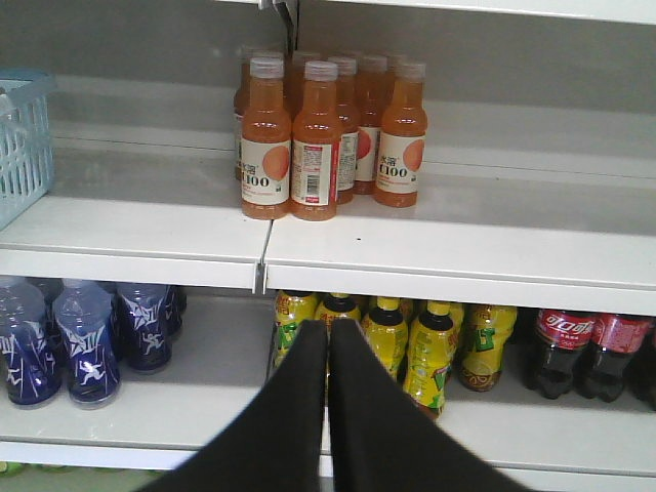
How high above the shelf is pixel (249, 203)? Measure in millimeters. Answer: ~18 millimetres
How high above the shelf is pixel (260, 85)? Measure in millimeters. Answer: ~169 millimetres
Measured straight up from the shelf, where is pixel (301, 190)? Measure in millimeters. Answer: ~40 millimetres
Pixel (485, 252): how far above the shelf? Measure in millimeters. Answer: ~0 millimetres
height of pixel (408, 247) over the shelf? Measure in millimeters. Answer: ~0 millimetres
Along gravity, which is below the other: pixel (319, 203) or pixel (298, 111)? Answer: Pixel (319, 203)
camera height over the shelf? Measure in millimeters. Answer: ~297 millimetres
